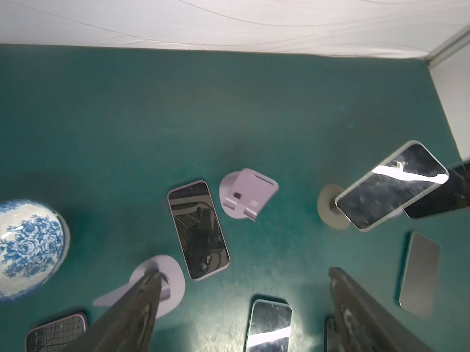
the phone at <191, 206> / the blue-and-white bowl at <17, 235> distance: 24.6 cm
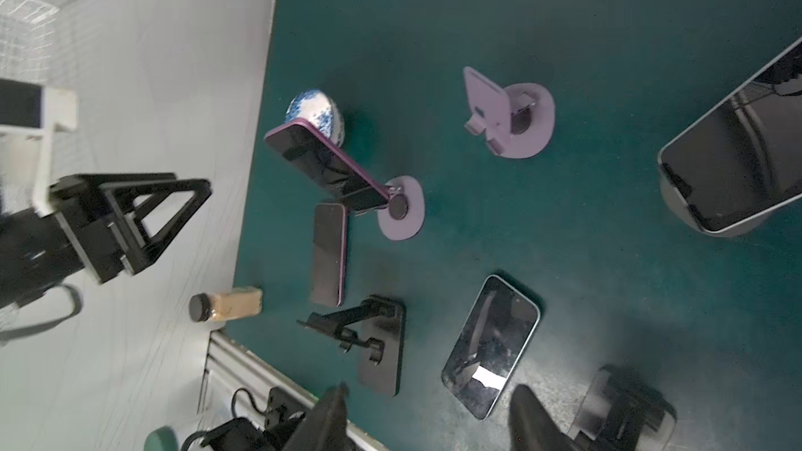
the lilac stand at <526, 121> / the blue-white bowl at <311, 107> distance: 33.9 cm
